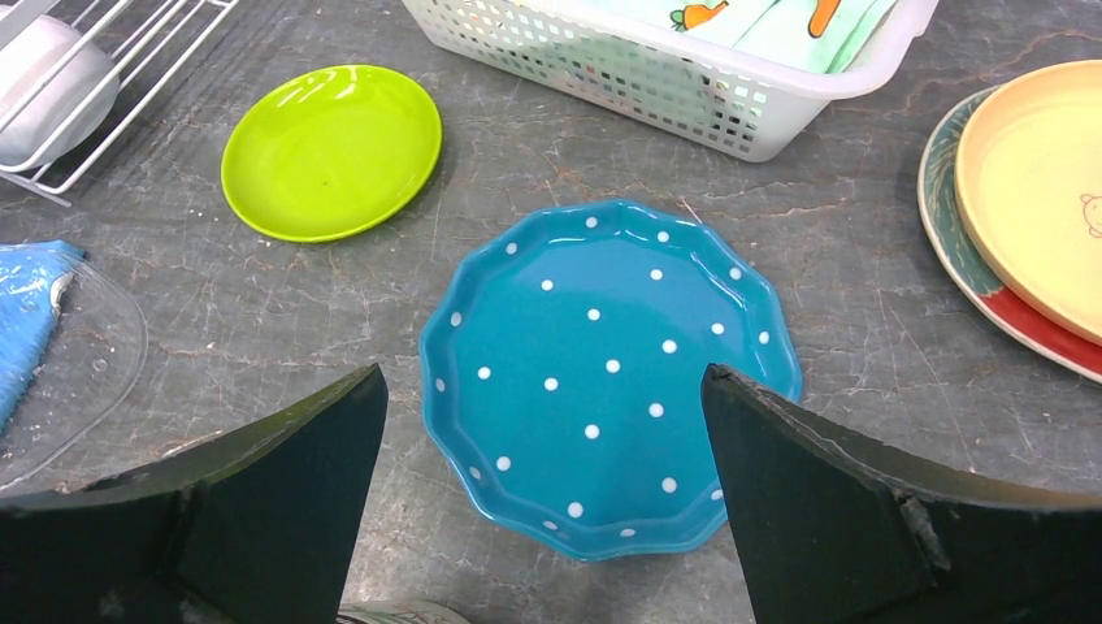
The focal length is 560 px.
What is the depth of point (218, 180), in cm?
39.4
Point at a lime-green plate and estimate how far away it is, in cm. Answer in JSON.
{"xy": [330, 155], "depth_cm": 39.0}
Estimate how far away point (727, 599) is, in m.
0.264
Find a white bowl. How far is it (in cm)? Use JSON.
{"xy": [43, 42], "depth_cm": 36.3}
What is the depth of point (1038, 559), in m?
0.050
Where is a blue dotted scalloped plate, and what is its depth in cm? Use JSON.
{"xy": [606, 298], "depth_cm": 32.4}
